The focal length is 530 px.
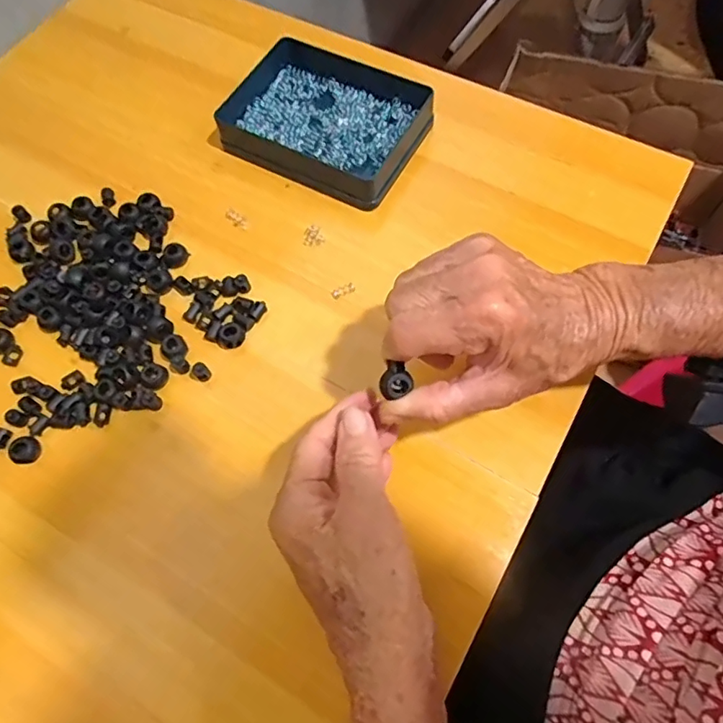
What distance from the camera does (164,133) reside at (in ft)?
1.51

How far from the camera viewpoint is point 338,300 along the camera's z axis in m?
0.39

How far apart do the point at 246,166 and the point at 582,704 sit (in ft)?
1.41

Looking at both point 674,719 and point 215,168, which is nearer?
point 674,719

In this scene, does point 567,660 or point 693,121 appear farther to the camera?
point 693,121

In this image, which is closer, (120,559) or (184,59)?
(120,559)

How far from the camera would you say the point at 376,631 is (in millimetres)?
220

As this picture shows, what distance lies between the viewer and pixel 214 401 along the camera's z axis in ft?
1.18

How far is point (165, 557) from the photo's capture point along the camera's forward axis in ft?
1.06

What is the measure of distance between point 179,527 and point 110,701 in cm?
9.5

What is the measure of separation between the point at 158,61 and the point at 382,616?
51.3cm

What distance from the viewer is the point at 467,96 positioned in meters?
0.46

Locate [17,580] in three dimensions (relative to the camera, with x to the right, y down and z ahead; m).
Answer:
(-0.206, 0.131, 0.321)

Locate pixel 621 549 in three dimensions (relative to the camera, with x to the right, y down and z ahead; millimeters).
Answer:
(159, 115, 327)

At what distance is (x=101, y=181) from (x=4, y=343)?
15.4cm

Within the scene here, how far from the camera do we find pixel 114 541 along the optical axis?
329 mm

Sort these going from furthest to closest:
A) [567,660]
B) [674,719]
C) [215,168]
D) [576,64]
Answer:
1. [576,64]
2. [215,168]
3. [567,660]
4. [674,719]

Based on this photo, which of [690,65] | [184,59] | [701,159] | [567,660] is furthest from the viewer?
[690,65]

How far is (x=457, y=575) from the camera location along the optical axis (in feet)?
1.01

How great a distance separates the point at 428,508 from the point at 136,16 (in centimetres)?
53.3

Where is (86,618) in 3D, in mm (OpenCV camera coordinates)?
(-160, 150, 312)

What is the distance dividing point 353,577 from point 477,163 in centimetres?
33.5

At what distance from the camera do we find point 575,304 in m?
0.27
